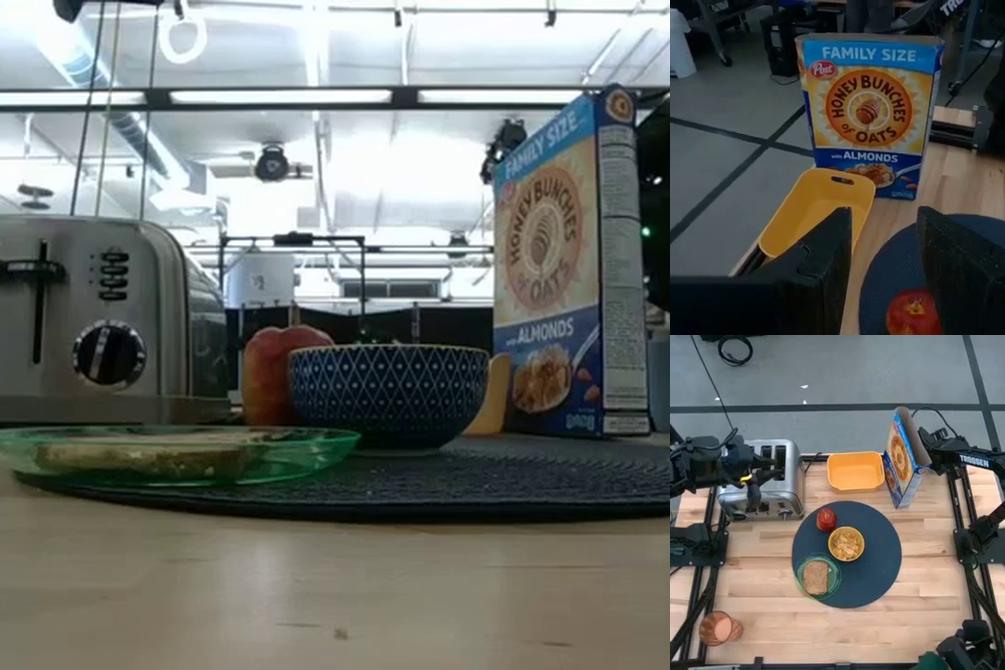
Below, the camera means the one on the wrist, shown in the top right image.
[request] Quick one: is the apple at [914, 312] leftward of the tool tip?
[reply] nope
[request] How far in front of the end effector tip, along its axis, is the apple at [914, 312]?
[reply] about 0.194 metres
